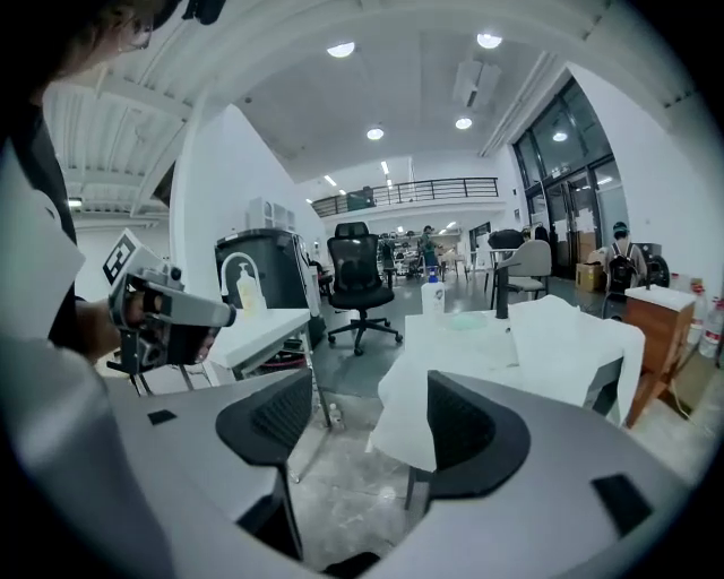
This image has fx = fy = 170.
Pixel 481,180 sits 17 ft from the camera.
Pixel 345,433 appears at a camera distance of 3 ft.
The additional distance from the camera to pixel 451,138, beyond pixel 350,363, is 11 ft.
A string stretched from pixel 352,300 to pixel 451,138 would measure 24 ft.
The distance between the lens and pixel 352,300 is 4 ft.
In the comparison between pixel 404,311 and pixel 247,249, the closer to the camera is pixel 247,249.
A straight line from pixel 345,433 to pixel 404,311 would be 6 ft long.
